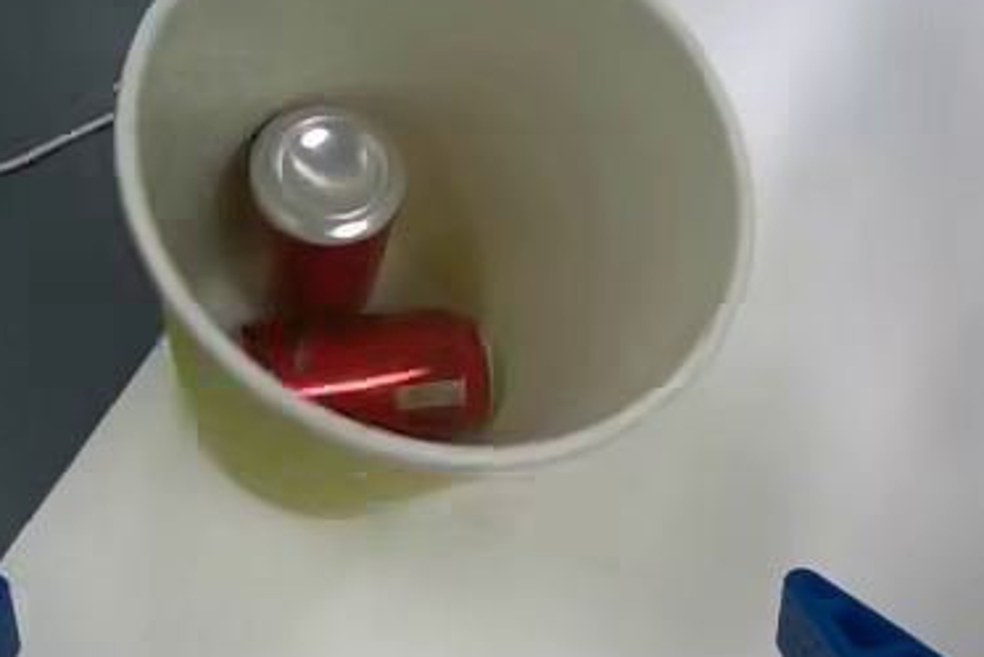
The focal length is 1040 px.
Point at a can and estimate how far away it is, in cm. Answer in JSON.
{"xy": [328, 201], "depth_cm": 41.5}
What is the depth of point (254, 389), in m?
0.28
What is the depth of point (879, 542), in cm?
58.0
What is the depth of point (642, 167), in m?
0.39
